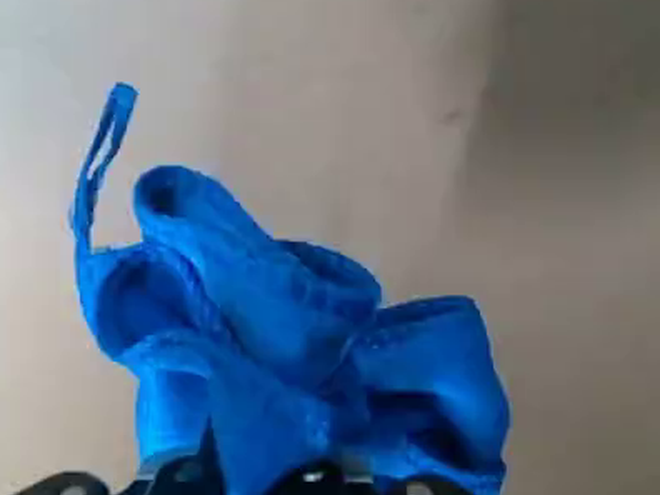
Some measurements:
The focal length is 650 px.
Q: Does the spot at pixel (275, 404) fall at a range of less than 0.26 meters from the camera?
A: Yes
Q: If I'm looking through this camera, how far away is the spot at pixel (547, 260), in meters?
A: 0.359 meters
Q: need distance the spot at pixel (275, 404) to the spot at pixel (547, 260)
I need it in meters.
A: 0.273 meters
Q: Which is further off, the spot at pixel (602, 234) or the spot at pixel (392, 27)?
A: The spot at pixel (602, 234)
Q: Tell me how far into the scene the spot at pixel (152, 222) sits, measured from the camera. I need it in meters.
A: 0.123 meters
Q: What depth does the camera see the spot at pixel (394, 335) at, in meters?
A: 0.145 meters
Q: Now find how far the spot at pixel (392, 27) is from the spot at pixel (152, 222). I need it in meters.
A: 0.186 meters
